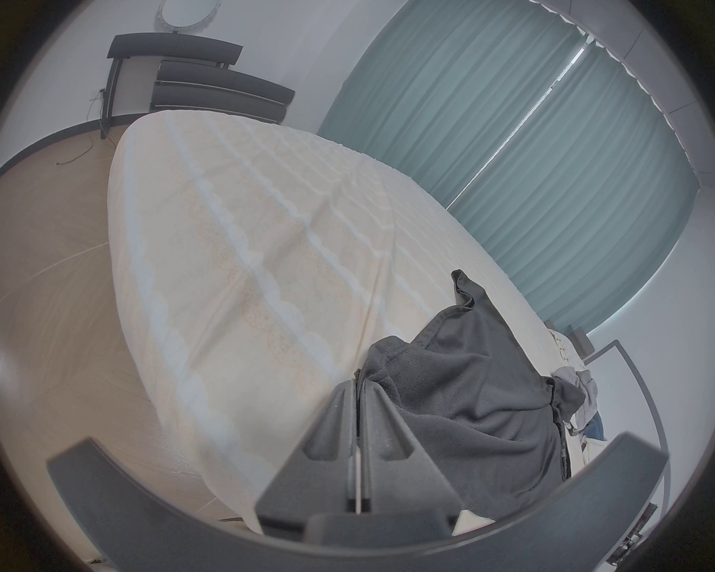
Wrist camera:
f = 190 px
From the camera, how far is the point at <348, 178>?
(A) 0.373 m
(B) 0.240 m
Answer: (A)
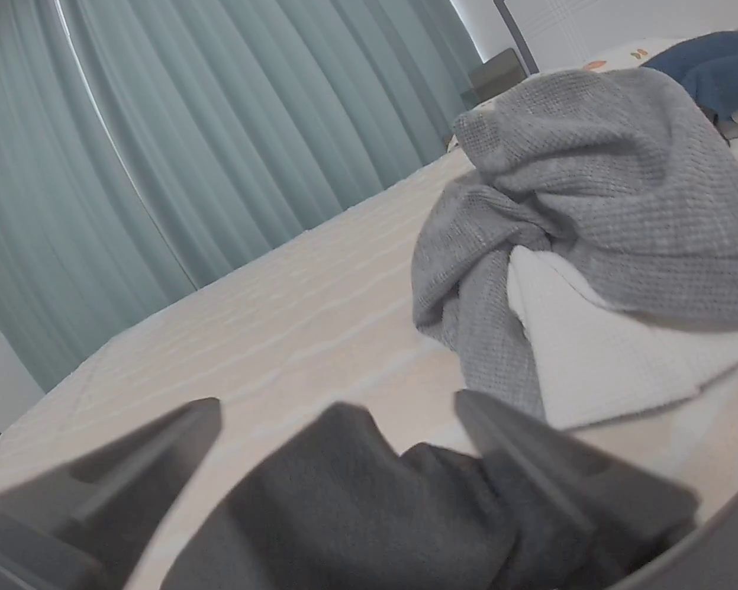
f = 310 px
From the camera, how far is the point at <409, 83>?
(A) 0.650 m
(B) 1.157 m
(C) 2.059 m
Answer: (B)
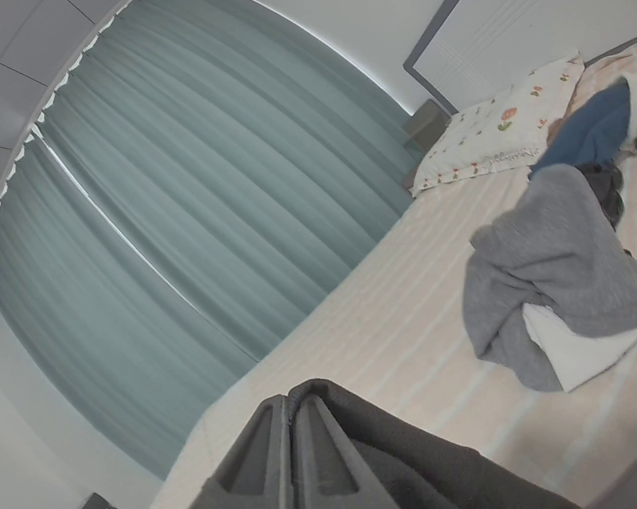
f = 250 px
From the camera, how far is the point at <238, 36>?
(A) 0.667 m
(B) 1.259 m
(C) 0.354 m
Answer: (B)
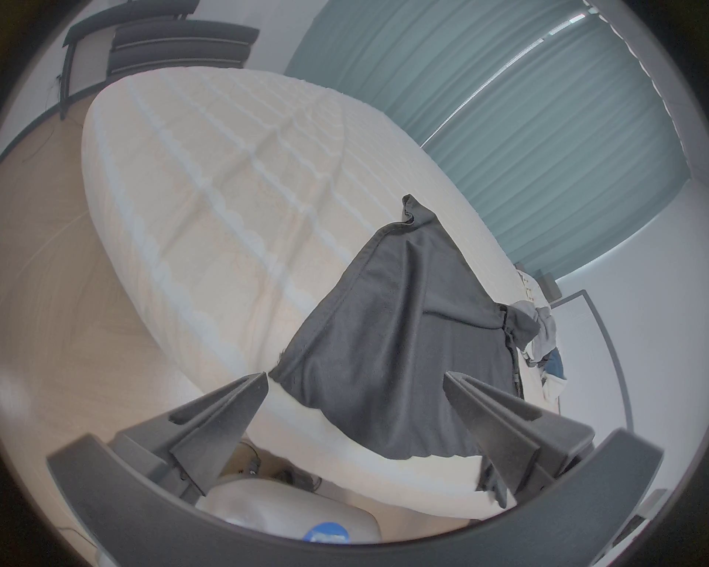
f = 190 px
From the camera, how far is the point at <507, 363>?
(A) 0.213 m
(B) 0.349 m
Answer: (B)
